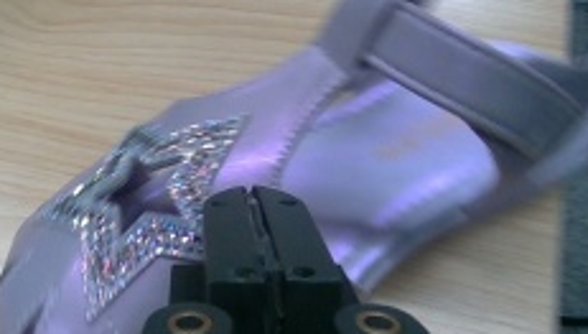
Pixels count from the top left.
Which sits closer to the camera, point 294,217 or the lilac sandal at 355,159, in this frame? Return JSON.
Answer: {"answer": "point 294,217"}
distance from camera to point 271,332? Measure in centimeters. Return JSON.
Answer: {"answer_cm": 8.1}
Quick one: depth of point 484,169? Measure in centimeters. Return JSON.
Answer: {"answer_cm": 15.8}
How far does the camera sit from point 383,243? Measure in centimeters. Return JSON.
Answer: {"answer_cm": 14.3}
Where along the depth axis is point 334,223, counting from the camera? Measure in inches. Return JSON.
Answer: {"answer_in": 5.6}
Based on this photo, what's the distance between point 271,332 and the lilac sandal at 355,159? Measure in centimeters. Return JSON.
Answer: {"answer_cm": 7.6}
